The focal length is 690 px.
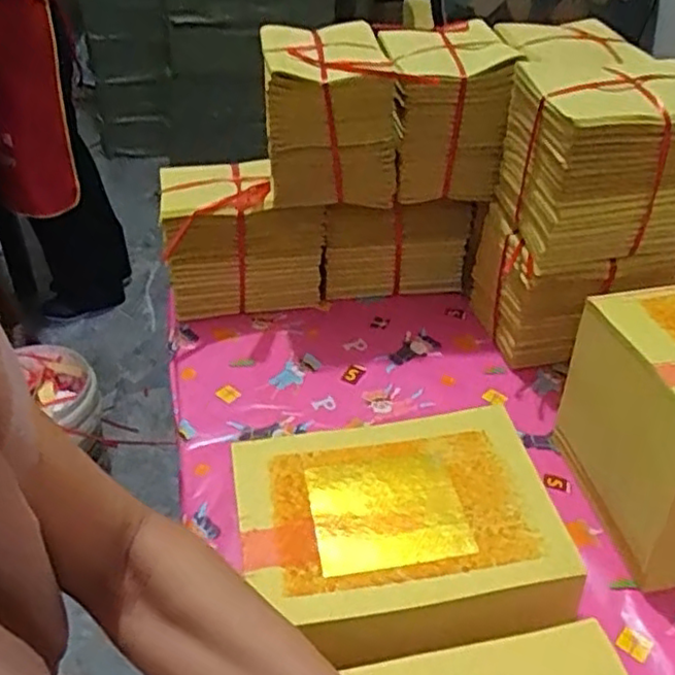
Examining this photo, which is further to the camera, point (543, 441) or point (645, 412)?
point (543, 441)

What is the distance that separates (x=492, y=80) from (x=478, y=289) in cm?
21.9

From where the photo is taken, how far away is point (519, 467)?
0.53m

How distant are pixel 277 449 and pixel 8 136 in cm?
140.4

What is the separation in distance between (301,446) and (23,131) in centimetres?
139.1

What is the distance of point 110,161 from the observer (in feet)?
8.89

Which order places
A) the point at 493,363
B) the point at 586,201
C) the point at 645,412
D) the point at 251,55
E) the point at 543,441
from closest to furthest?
the point at 645,412, the point at 586,201, the point at 543,441, the point at 493,363, the point at 251,55

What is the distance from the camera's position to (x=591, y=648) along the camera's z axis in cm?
41.0

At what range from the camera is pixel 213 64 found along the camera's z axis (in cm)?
189.2

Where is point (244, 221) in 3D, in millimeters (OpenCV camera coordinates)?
(-93, -117, 696)

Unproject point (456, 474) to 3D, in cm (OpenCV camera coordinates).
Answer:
(9.1, 10.5, 52.9)

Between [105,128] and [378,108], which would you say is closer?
[378,108]

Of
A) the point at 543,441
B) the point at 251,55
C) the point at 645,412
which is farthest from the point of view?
the point at 251,55

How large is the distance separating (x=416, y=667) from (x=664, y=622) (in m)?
0.20

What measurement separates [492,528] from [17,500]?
0.33m

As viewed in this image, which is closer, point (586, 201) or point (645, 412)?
point (645, 412)

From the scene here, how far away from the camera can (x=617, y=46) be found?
0.67 metres

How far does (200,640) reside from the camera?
1.106ft

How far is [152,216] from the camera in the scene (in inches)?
108.30

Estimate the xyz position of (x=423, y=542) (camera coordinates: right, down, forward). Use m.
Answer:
(0.059, 0.142, 0.478)

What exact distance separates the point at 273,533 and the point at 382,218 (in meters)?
0.38

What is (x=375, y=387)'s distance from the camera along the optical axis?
686mm

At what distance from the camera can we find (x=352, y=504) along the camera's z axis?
1.648 feet
